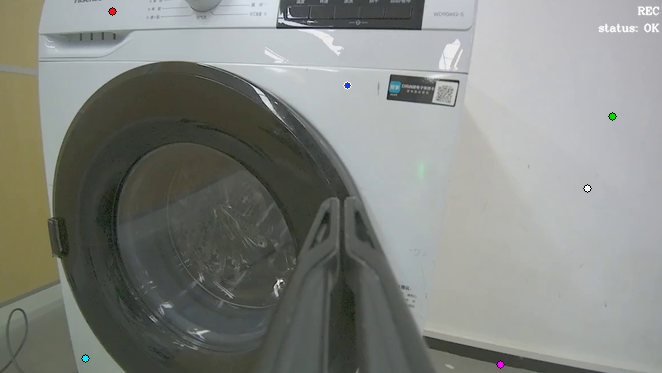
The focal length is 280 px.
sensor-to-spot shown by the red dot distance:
0.36 metres
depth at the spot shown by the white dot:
0.67 metres
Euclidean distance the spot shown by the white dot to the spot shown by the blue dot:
0.75 metres
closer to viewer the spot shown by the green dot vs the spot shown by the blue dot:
the spot shown by the blue dot
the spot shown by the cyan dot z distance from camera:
0.50 metres
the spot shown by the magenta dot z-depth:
0.81 metres
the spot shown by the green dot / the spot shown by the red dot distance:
1.01 metres
